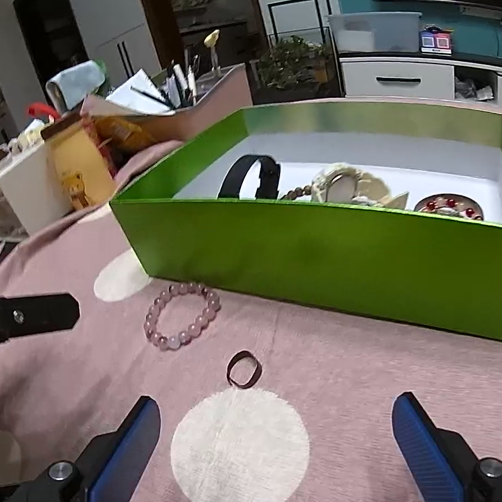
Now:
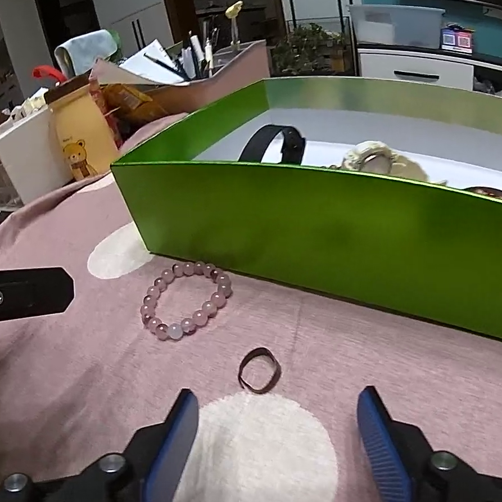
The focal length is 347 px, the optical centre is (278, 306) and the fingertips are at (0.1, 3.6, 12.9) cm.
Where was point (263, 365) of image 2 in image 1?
[246, 365]
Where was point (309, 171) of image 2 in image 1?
[279, 205]
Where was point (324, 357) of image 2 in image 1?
[297, 355]
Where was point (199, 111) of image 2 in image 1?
[185, 144]
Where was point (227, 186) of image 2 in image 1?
[210, 219]
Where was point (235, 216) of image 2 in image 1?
[219, 243]
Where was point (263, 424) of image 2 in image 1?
[248, 413]
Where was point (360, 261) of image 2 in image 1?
[324, 274]
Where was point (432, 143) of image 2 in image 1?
[399, 156]
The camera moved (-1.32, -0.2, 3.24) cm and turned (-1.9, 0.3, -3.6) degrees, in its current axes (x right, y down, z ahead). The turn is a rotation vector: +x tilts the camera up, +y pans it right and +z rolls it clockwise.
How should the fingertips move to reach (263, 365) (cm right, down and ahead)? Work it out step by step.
In image 1: (246, 365)
Lens distortion: small
Without the rotation = (246, 365) rotated by (1.9, -0.3, 3.6) degrees = (241, 351)
Disparity in x = 241 - 263 = -22 px
Pixels from centre = 241 - 278 = -37 px
Depth = (focal length × move right - pixels from centre × move ahead) / disparity = (347 × (-1.32) - (-37) × 3.24) / (-22) = (-458.04 - (-119.88)) / (-22) = -338.16 / (-22) = 15.4 cm
Right of the camera = (x - centre x) × depth / focal length = (263 - 278) × 15.4 / 347 = -0.7 cm
Down from the camera = (y - centre y) × depth / focal length = (365 - 306) × 15.4 / 347 = 2.6 cm
Offset = (right, down, depth) - fingertips = (-0.7, 2.6, 15.4) - (0.1, 3.6, 12.9) = (-0.8, -1.0, 2.5) cm
Between the fingers? no
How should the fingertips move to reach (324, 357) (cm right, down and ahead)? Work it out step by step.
In image 1: (297, 355)
Lens distortion: small
Without the rotation = (297, 355) rotated by (1.9, -0.3, 3.6) degrees = (292, 344)
Disparity in x = 292 - 324 = -32 px
Pixels from centre = 292 - 278 = 14 px
Depth = (focal length × move right - pixels from centre × move ahead) / disparity = (347 × (-1.32) - 14 × 3.24) / (-32) = (-458.04 - 45.36) / (-32) = -503.4 / (-32) = 15.7 cm
Right of the camera = (x - centre x) × depth / focal length = (324 - 278) × 15.7 / 347 = 2.1 cm
Down from the camera = (y - centre y) × depth / focal length = (357 - 306) × 15.7 / 347 = 2.3 cm
Offset = (right, down, depth) - fingertips = (2.1, 2.3, 15.7) - (0.1, 3.6, 12.9) = (2.0, -1.3, 2.8) cm
Between the fingers? no
